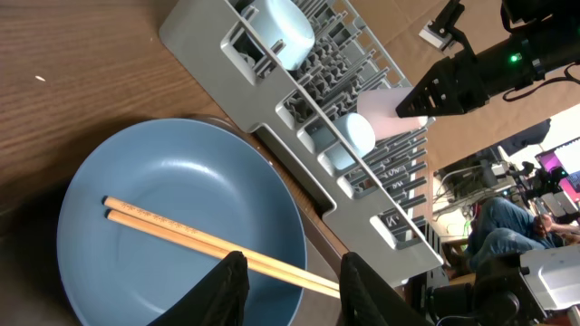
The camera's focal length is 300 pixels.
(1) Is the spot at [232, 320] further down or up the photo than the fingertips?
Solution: Down
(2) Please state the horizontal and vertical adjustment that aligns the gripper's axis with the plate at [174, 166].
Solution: Left: 11.1 centimeters and down: 5.2 centimeters
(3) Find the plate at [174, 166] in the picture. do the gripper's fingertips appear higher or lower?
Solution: Lower
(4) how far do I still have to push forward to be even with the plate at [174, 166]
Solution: 17.7 centimeters
